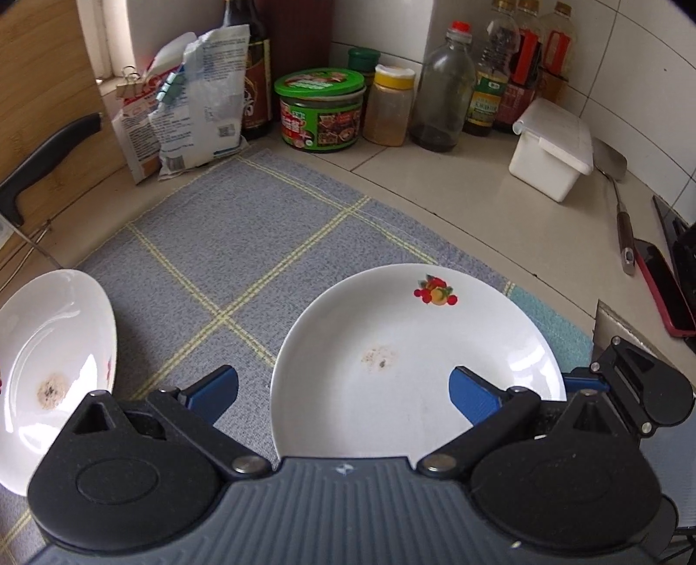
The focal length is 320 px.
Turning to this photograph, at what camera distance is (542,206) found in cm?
33.6

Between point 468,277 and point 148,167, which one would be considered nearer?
point 468,277

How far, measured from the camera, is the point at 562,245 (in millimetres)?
298

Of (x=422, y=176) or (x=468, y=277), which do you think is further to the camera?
(x=422, y=176)

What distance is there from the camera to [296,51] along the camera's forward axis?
322mm

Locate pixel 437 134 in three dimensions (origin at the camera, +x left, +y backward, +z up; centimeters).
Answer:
(-11.5, -35.6, 19.4)

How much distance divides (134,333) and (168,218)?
124 mm

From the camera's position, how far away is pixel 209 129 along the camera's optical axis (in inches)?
11.54

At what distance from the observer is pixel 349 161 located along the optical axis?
1.131 ft

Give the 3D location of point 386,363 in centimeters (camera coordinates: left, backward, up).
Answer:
(-2.7, -20.1, -4.5)

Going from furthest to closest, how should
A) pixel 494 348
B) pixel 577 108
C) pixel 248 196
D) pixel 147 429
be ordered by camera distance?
1. pixel 577 108
2. pixel 248 196
3. pixel 494 348
4. pixel 147 429

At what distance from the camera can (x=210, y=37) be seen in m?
0.228

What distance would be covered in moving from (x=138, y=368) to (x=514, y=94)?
58.1 cm

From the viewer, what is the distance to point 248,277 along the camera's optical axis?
239mm

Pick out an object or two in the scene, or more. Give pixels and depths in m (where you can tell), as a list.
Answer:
- spatula (620, 208)
- white lidded box (553, 150): 0.294 m
- knife handle (47, 157)
- red phone (661, 286)

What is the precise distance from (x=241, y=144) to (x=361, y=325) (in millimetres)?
264

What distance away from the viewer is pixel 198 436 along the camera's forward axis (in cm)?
6.9

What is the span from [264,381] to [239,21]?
0.354m
